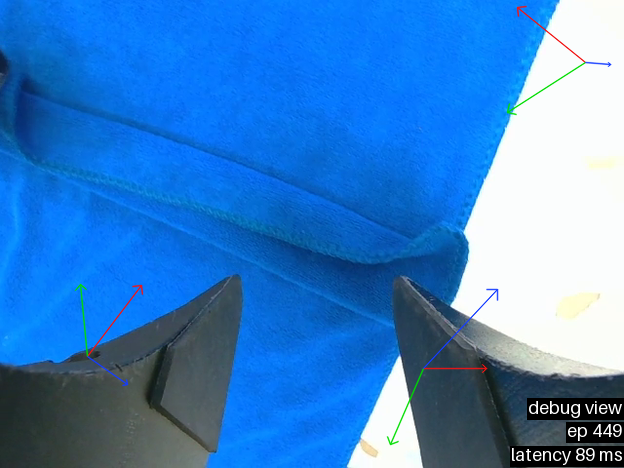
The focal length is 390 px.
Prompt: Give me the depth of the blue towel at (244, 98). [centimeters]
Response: 17.9 cm

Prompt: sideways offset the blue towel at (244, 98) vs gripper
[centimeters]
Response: 3.4 cm to the left

